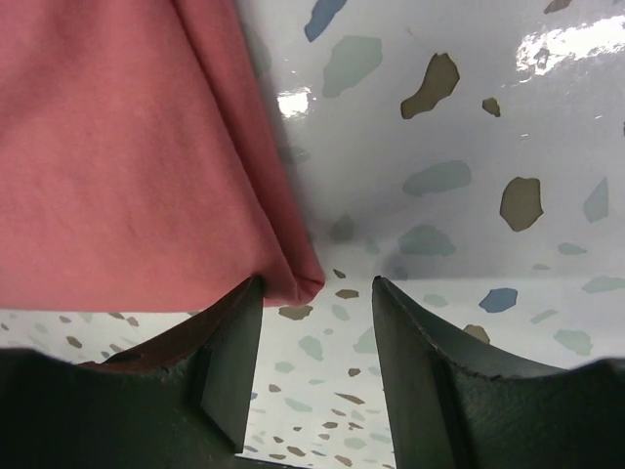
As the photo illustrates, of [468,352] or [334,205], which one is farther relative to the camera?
[334,205]

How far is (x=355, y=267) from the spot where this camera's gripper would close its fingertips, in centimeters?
1.8

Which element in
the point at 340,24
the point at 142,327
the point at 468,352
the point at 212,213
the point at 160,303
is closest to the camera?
the point at 468,352

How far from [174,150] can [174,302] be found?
0.256 feet

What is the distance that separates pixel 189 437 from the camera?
0.07 metres

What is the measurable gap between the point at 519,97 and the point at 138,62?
10.3 cm

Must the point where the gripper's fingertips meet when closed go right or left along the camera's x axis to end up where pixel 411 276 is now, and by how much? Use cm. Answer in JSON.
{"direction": "right", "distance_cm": 3.7}

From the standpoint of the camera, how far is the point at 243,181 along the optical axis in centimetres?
12.4

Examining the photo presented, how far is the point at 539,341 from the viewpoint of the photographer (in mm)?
158

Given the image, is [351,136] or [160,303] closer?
[351,136]

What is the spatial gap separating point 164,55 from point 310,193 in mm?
61

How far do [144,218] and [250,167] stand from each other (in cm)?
4.8

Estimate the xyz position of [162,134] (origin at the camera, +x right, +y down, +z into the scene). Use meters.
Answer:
(-0.049, -0.033, 0.118)

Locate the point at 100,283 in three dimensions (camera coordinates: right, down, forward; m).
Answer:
(-0.099, 0.019, 0.171)

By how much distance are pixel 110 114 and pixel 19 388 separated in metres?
0.10

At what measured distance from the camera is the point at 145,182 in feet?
0.43

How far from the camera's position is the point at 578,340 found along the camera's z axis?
0.15 meters

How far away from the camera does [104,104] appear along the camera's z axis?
11.5 centimetres

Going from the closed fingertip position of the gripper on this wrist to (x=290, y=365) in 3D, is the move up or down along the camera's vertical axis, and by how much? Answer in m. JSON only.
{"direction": "down", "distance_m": 0.054}

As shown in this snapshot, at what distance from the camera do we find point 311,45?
103 millimetres

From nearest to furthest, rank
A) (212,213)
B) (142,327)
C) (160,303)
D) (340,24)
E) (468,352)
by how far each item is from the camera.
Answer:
(468,352), (340,24), (212,213), (160,303), (142,327)

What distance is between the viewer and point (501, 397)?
47 millimetres

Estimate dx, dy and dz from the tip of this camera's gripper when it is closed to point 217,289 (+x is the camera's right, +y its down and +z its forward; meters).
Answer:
(-0.041, 0.002, 0.008)

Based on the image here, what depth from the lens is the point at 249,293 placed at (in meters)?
0.12

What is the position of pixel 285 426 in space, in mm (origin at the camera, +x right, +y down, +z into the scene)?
(-26, 138, 285)

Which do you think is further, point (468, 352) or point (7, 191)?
point (7, 191)

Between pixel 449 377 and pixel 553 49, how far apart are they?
0.265 ft
